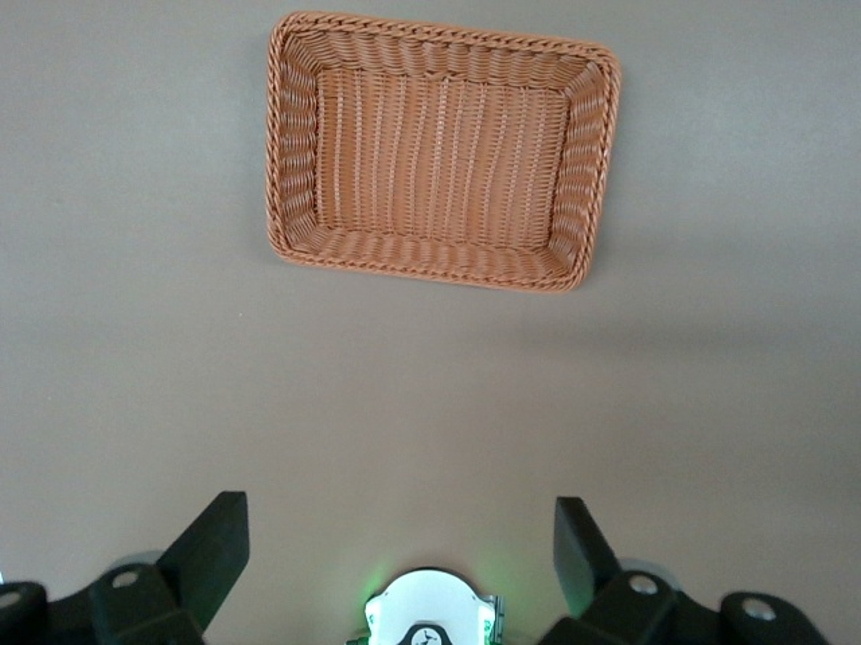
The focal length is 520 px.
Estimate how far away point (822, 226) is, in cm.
58.6
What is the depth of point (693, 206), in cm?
58.5
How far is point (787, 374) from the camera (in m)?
0.636
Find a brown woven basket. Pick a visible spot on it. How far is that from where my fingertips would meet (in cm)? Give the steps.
Where the fingertips would meet: pixel (401, 525), depth: about 16.4 cm
Brown woven basket: pixel (437, 151), depth: about 58.1 cm
Ahead = object depth - fingertip depth = 58.1 - 16.4 = 41.7 cm
Right of the fingertips: about 1.4 cm
Down from the fingertips: about -26.0 cm
Straight-line distance = sqrt(ahead^2 + right^2 + down^2) = sqrt(41.7^2 + 1.4^2 + (-26.0)^2) = 49.2 cm
